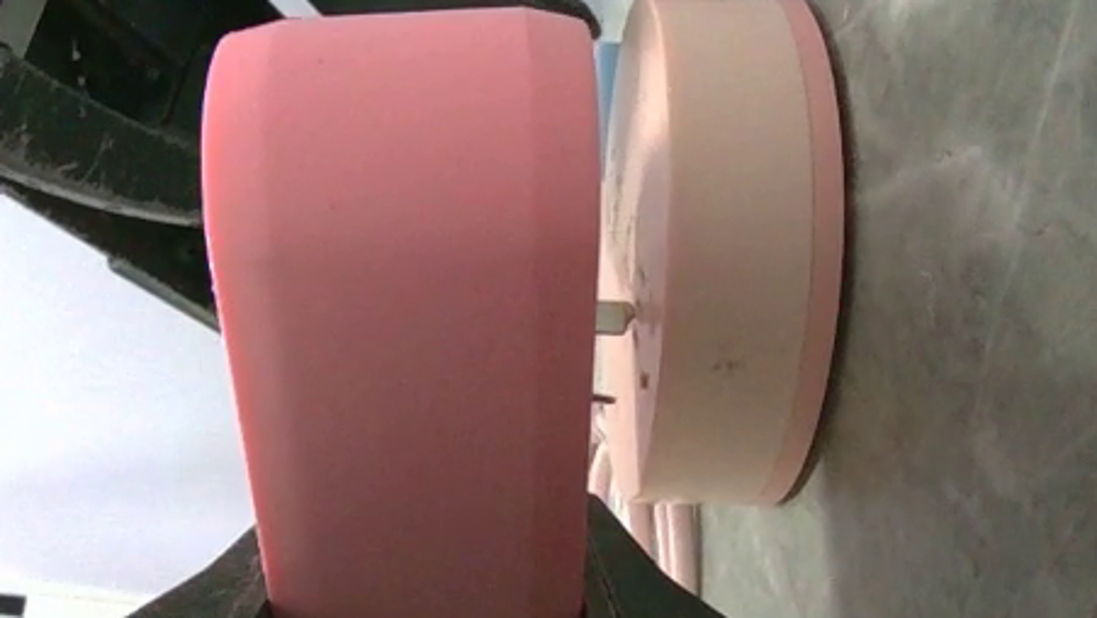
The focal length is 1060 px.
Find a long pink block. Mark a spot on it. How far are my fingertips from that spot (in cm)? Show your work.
Where the fingertips would meet: pixel (455, 507), depth ≈ 14.9 cm
Long pink block: pixel (402, 125), depth ≈ 8.0 cm
Ahead = object depth − fingertip depth = 8.0 − 14.9 = -6.9 cm
Right of the fingertips ≈ -0.1 cm
Down from the fingertips ≈ -3.7 cm
Straight-line distance = √(ahead² + right² + down²) = √((-6.9)² + (-0.1)² + (-3.7)²) = 7.8 cm
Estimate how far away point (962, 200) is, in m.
0.128
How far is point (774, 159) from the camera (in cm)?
16.9
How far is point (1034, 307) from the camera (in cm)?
11.0
